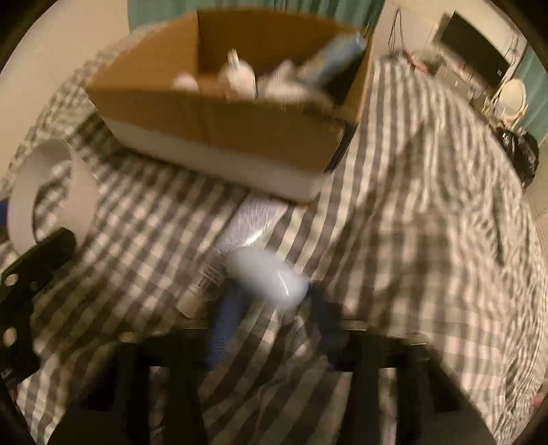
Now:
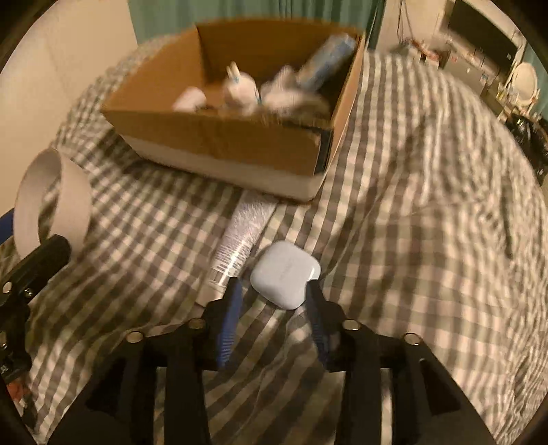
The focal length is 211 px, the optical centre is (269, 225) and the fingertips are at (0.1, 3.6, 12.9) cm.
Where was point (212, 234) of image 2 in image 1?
[198, 235]
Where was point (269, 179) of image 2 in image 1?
[268, 175]
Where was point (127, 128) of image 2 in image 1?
[112, 110]
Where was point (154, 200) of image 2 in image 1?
[134, 195]
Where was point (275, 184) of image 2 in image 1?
[275, 181]
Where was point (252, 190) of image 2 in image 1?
[247, 187]
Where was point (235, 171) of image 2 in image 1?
[230, 165]
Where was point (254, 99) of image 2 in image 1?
[252, 91]
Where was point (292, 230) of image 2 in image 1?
[289, 232]
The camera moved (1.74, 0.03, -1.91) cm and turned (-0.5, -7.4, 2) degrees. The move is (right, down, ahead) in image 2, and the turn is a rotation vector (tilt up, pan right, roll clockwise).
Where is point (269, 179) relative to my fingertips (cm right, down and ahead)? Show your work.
Match in image 1: (268, 175)
Lens distortion: small
Without the rotation = (268, 175) rotated by (0.5, 7.4, -2) degrees = (294, 172)
Disparity in x = 294 - 269 = 25 px
Pixels from centre = 294 - 269 = 25 px
Depth = (focal length × move right - pixels from centre × move ahead) / disparity = (211 × 1.74 - 25 × (-1.91)) / 25 = (367.14 - (-47.75)) / 25 = 414.89 / 25 = 16.6 cm
Right of the camera = (x - centre x) × depth / focal length = (269 - 269) × 16.6 / 211 = 0.0 cm
Down from the camera = (y - centre y) × depth / focal length = (179 - 225) × 16.6 / 211 = -3.6 cm
Offset = (right, down, depth) - fingertips = (0.0, -3.6, 16.6) - (0.1, 3.6, 12.9) = (-0.1, -7.2, 3.7) cm
Between the fingers? no
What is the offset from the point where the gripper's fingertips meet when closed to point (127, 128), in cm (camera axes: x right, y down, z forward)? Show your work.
Match in image 1: (112, 110)
Lens distortion: too large to triangulate
Depth by eye ≈ 15.3 cm
Right of the camera ≈ -13.8 cm
Down from the camera ≈ -9.4 cm
Offset = (right, down, depth) - fingertips = (-13.8, -9.4, 15.3) - (0.1, 3.6, 12.9) = (-13.9, -13.0, 2.4) cm
Between the fingers? no
